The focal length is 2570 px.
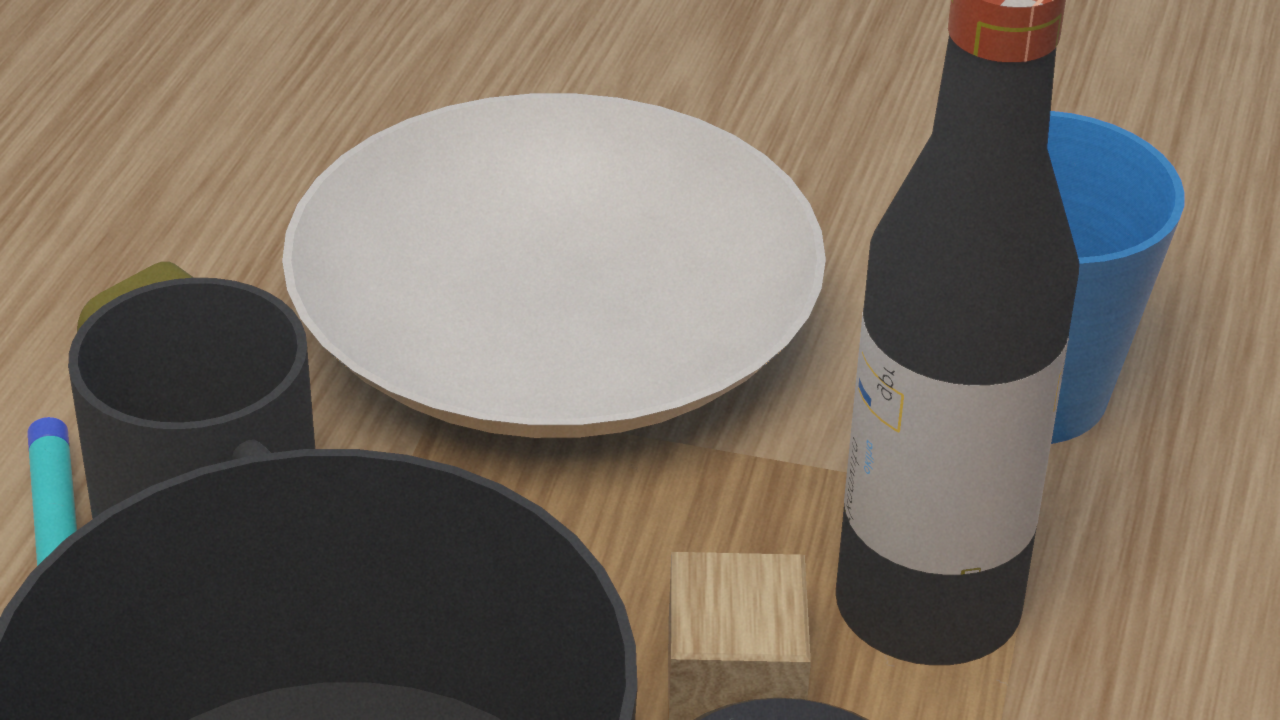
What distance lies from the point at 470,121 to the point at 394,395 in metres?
0.160

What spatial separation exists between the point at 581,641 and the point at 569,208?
11.03 inches

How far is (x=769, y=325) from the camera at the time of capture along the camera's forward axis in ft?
2.933

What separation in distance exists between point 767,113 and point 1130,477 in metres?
0.242

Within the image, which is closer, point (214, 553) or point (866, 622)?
point (214, 553)

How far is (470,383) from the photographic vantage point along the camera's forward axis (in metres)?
0.893

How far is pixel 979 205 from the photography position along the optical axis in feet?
2.300

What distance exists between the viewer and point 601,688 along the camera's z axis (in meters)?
0.712

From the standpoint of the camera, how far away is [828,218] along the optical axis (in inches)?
38.57

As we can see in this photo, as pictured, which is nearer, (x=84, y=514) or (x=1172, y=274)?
(x=84, y=514)

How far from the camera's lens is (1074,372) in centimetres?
85.6

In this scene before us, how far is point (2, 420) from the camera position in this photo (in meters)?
0.881

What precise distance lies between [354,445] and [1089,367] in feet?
0.817

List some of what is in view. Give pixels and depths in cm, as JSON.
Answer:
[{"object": "block", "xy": [736, 630], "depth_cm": 76.1}]

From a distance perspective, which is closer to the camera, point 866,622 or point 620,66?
point 866,622

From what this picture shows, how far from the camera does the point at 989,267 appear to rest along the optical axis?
0.707 meters

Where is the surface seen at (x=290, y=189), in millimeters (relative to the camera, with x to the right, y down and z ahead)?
(-134, -65, 986)

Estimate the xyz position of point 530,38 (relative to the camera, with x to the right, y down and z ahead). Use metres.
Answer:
(-0.046, -0.134, 1.071)
